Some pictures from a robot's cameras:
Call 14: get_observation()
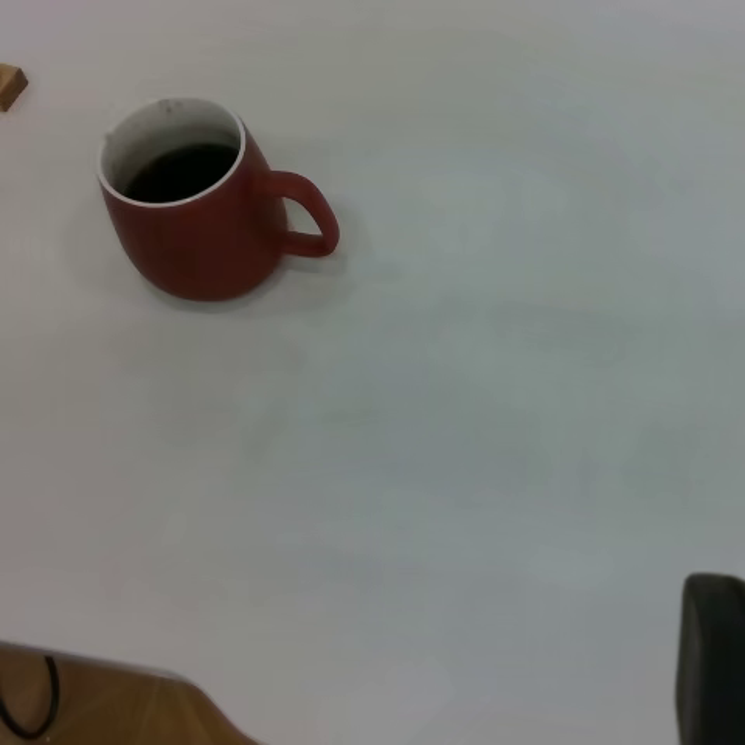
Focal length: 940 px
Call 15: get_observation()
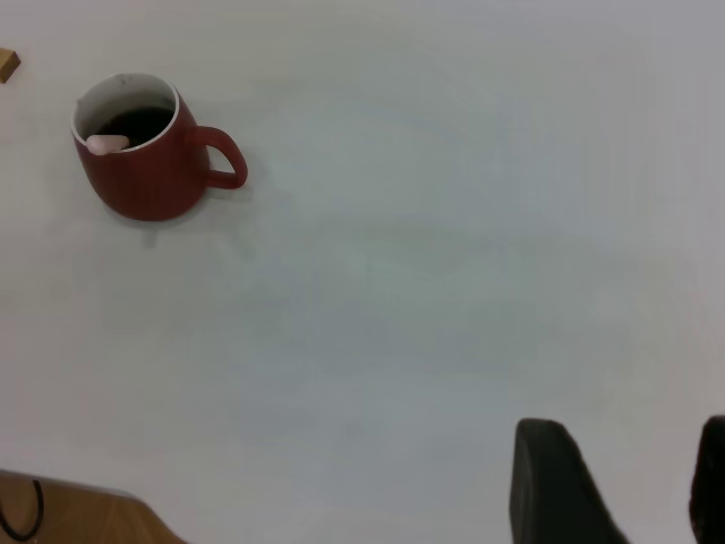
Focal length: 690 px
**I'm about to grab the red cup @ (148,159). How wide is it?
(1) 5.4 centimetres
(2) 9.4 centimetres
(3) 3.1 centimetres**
2

